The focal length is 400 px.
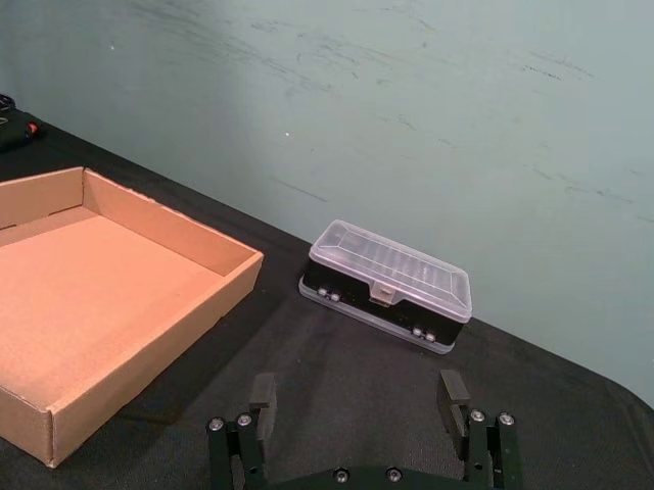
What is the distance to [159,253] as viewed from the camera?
1.205 ft

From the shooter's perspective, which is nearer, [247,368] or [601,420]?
[247,368]

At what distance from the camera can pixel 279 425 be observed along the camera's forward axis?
254 millimetres

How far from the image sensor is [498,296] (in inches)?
27.57

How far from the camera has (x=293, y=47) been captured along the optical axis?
26.25 inches

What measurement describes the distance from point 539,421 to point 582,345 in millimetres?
429

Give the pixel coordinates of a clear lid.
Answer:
(388,287)

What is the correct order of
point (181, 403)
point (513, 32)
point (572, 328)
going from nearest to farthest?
point (181, 403)
point (513, 32)
point (572, 328)

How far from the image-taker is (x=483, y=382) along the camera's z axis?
0.357 m

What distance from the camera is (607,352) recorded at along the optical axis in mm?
670

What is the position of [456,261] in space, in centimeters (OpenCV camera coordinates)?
(22.8, 2.8, 70.4)

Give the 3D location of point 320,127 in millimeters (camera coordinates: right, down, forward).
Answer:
(-10, -207, 699)

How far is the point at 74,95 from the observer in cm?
85.7

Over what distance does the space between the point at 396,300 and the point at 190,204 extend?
0.263 m

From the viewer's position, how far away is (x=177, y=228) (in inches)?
14.43

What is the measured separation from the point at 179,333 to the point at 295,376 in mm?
90

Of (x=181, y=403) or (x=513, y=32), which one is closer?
(x=181, y=403)

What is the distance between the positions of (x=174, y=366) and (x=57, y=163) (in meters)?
0.328
